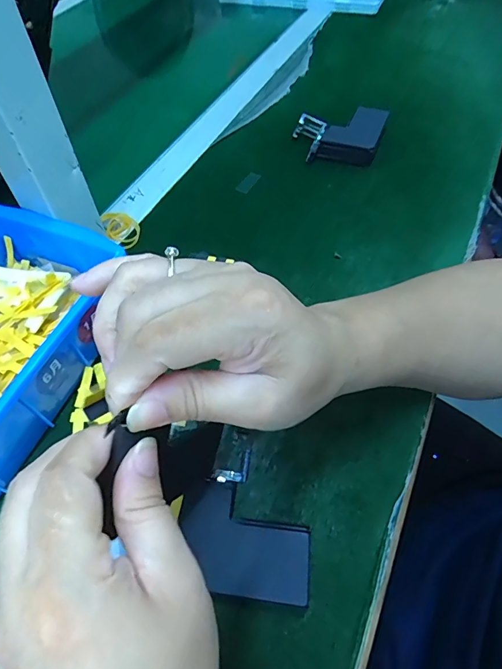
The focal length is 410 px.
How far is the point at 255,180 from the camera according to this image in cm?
44.5

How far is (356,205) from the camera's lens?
0.419 meters

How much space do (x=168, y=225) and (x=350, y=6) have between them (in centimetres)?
54.8

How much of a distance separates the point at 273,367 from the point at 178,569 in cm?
7.7

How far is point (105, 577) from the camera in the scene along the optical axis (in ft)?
0.406

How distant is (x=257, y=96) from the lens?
1.777 feet

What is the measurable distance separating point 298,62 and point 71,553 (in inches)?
26.01

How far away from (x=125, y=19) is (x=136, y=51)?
0.149 m

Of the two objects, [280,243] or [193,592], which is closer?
[193,592]

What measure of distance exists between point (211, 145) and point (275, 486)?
15.25 inches

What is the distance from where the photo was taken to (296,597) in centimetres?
22.1

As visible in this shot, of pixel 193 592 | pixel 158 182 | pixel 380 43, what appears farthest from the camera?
pixel 380 43

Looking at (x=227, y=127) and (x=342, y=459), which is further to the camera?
(x=227, y=127)

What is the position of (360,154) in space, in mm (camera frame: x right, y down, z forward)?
(116, -192, 440)

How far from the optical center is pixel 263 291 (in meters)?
0.153

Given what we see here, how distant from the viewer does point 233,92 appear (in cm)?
55.5

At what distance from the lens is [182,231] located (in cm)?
39.8

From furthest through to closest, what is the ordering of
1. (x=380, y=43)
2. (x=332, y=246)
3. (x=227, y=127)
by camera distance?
(x=380, y=43)
(x=227, y=127)
(x=332, y=246)

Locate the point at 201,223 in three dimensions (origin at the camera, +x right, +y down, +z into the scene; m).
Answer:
(-0.049, -0.110, 0.404)

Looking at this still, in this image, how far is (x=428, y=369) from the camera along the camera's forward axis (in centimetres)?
23.9

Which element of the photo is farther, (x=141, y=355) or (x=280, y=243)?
(x=280, y=243)

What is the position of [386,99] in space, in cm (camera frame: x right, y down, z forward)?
(20.2, -35.0, 61.6)

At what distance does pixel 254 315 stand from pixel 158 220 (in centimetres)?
29.5
